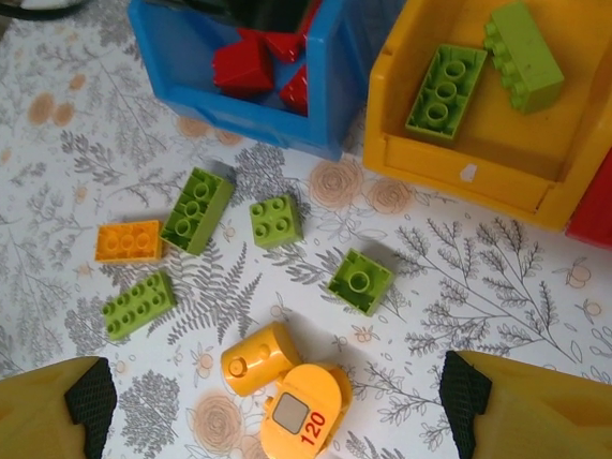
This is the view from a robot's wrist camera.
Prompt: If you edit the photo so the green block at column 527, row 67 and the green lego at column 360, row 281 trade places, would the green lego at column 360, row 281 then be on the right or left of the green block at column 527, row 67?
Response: Right.

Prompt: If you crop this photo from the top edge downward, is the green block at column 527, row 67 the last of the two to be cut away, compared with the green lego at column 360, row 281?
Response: No.

